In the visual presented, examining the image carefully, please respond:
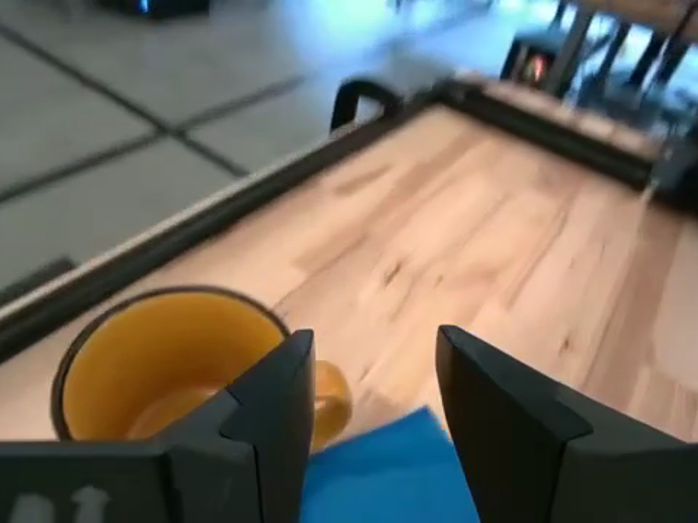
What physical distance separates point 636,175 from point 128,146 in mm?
1964

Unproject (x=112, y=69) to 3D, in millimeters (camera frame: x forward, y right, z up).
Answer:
(2494, -1281, 1043)

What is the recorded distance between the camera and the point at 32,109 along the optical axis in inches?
82.64

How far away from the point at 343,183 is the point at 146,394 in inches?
12.72

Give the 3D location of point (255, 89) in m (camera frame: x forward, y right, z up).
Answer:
(2.584, -0.520, 0.950)

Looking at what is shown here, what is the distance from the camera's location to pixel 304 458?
9.0 centimetres

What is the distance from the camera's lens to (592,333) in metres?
0.424

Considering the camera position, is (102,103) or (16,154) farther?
(102,103)

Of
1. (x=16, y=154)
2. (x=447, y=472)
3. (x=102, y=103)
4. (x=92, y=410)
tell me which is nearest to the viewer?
(x=92, y=410)

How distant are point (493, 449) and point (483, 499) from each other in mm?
12

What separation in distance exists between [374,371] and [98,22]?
3.413 meters

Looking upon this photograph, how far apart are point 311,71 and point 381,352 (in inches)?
109.58

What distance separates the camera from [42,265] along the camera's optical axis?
4.826 ft

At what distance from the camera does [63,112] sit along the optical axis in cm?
211.7

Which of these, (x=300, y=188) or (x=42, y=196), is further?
(x=42, y=196)

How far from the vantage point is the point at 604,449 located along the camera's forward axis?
0.183 feet

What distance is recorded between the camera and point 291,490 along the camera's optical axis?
78 mm

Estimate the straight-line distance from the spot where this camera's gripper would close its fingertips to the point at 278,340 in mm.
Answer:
148

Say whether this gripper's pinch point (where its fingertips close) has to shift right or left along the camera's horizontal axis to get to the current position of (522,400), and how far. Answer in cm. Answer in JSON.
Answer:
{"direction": "right", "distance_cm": 2.0}

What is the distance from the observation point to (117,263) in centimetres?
37.4

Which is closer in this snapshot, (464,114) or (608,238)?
(608,238)

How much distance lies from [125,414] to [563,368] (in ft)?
1.078

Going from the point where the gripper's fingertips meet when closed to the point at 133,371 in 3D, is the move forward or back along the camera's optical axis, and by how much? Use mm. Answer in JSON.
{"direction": "forward", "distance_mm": 151}

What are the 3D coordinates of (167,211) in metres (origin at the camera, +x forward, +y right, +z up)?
(1.745, -0.682, 0.188)

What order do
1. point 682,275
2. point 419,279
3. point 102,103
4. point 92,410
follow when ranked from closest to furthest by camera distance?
1. point 92,410
2. point 419,279
3. point 682,275
4. point 102,103

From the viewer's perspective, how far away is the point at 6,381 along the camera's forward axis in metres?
0.299

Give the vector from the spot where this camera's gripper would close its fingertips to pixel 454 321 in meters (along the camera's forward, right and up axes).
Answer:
(0.297, 0.084, -0.032)
